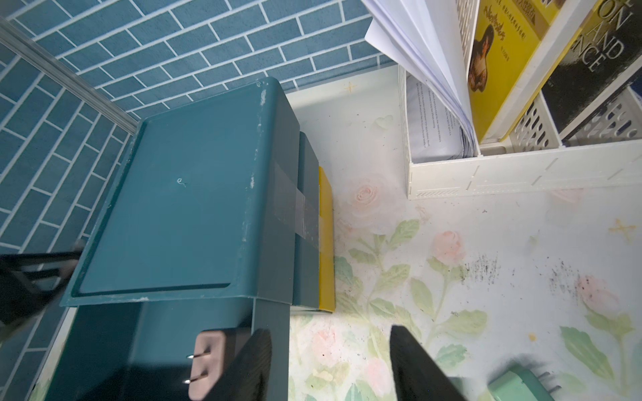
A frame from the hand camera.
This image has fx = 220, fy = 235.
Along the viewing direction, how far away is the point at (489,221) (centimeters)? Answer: 33.1 cm
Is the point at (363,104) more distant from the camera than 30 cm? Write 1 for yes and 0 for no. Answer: 1
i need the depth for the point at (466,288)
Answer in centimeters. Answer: 30.5 cm
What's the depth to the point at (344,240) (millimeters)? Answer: 381 mm
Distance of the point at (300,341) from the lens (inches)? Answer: 13.3 in
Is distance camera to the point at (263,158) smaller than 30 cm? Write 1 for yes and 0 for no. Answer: 1
